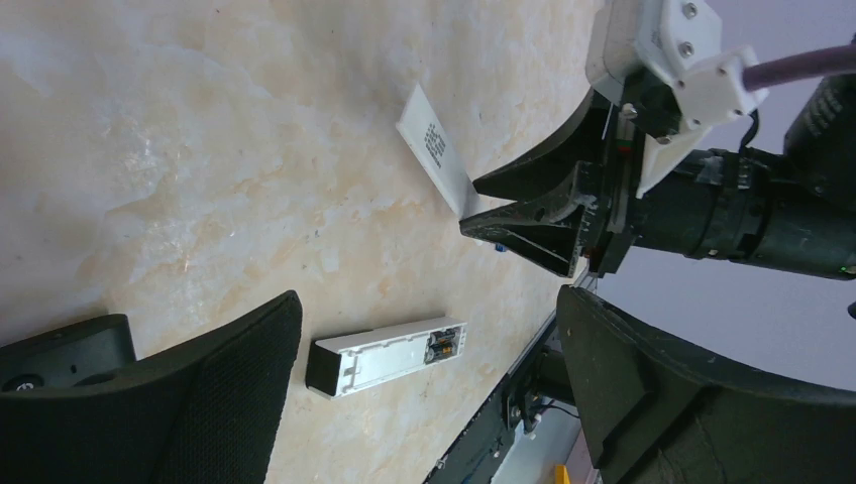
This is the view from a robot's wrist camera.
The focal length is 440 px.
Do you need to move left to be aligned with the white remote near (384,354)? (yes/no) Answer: Yes.
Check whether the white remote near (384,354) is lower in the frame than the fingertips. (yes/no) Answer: Yes.
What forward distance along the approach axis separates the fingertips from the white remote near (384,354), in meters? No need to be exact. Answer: Approx. 0.04 m.
